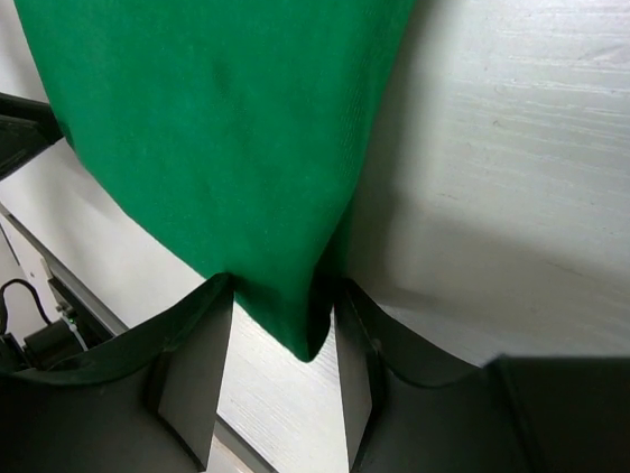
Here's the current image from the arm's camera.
Say the depth of the point at (576, 261). Reply in plain English.
Answer:
It's 0.092 m away.
Let me know the depth of the green cloth @ (222, 111). Reply in plain English.
Answer:
It's 0.132 m away.
If I drew a straight line from the green cloth @ (222, 111) to the point at (573, 321), how long would it be? Reply in plain English.
Answer:
0.108 m or so.
Depth of the point at (573, 321) from the viewer? Reply in plain English.
Answer:
Its depth is about 0.098 m.
closest to cam between the point at (444, 213) and the point at (169, 49)? Reply in plain English.
Answer:
That's the point at (444, 213).
the depth at the point at (623, 100)? Reply in plain English.
Answer:
The point at (623, 100) sits about 0.075 m away.
